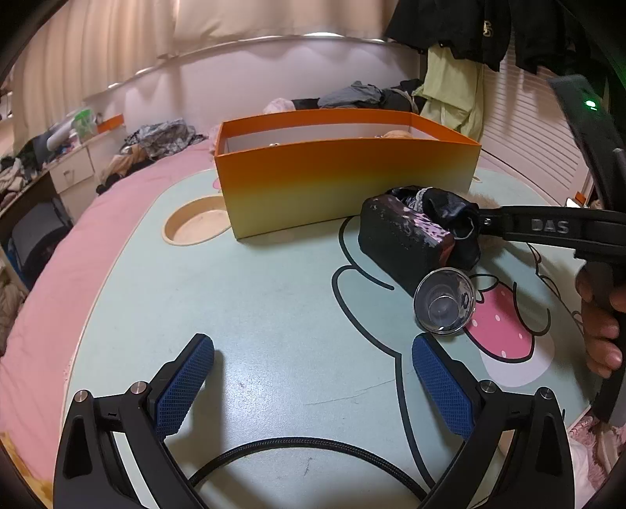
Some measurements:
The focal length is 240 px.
**How far back from the spot at pixel (399, 285) is the spot at pixel (481, 240) along the optical axis? (in centimetres) Format: JSON**
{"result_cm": 2.3}

**How far is the spot at pixel (288, 468) from where the picture was taken? (in centimetres) Format: JSON**
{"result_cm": 7.6}

**Who's closer to the camera, the spot at pixel (114, 318) or the spot at pixel (368, 63)? Format: JSON**
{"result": "spot at pixel (114, 318)"}

**which is deeper the spot at pixel (276, 229) or the spot at pixel (219, 463)
Format: JSON**
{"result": "spot at pixel (276, 229)"}

